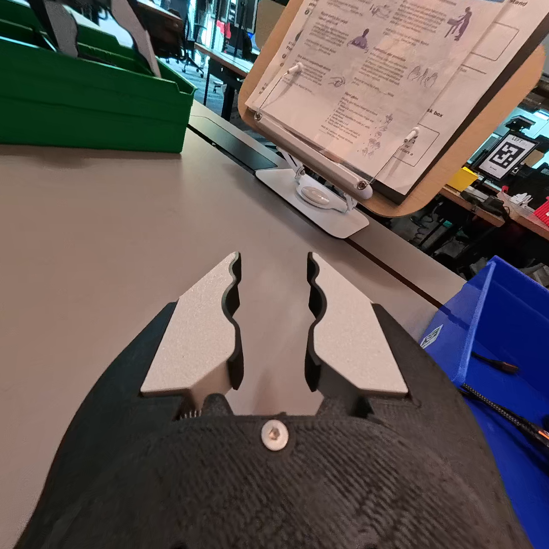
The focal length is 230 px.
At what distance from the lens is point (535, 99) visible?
15.216 ft

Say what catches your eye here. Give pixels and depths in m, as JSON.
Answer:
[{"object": "document stand", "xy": [313, 154], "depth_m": 0.317}, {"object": "green bin", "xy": [89, 113], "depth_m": 0.290}, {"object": "blue bin", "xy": [511, 356], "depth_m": 0.310}, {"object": "bare table", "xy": [119, 226], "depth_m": 0.245}]

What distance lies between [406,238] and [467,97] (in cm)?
249.8

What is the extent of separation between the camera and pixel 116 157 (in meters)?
0.332

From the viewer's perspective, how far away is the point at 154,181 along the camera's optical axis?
324 mm

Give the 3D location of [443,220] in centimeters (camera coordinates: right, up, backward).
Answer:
(161.2, 51.1, -219.6)

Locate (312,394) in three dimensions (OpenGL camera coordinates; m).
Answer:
(0.032, -0.101, -0.194)

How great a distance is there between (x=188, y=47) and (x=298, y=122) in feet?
17.983

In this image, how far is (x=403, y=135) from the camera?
0.967ft

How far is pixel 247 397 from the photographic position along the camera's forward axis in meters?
0.175

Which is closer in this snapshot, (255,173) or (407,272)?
(407,272)

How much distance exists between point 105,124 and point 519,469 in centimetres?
60.2

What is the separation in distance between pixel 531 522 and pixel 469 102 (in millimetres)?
409

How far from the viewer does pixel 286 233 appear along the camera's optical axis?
354mm

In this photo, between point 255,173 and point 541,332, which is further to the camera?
point 255,173

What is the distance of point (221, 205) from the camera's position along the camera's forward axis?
0.343 meters

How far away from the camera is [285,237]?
34.6cm

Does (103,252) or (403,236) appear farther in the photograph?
(403,236)
